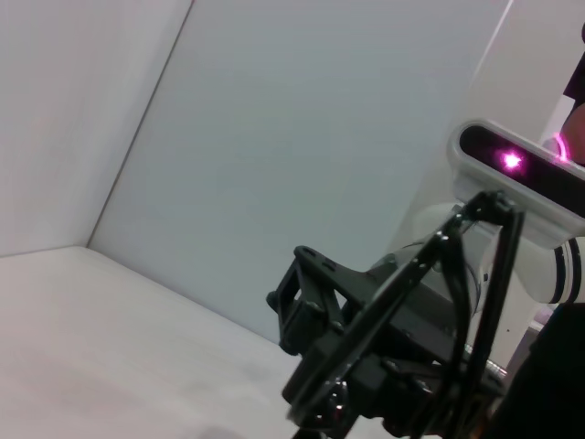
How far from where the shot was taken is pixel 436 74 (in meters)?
0.740

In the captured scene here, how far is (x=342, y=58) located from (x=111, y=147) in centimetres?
33.5

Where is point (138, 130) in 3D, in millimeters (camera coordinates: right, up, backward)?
(-213, 132, -804)

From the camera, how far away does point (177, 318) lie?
2.331 feet

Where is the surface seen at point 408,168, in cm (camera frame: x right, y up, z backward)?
(16.4, 7.2, -75.1)

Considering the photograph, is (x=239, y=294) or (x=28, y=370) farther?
(x=239, y=294)

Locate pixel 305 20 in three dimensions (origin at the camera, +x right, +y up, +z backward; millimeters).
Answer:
(26, 275, -764)

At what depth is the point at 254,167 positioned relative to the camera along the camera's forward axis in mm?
781

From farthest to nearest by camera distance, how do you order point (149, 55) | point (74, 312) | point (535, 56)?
point (535, 56) > point (149, 55) > point (74, 312)

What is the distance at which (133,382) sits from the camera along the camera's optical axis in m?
0.510

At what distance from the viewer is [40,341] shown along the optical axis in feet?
1.653

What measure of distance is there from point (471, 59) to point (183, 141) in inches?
15.94

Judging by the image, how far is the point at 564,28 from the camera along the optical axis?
162.7cm

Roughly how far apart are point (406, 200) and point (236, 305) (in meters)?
0.280

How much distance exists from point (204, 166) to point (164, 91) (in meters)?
0.122

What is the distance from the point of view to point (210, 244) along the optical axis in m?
0.795

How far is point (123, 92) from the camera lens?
72.1 centimetres

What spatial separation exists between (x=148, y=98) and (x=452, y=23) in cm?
42.6

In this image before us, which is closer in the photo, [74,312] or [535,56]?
[74,312]

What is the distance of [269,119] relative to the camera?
0.775 m

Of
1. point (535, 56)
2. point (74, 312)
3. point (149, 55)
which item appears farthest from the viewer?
point (535, 56)

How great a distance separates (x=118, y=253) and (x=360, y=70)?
431 mm

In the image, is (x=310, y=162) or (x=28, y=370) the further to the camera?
(x=310, y=162)
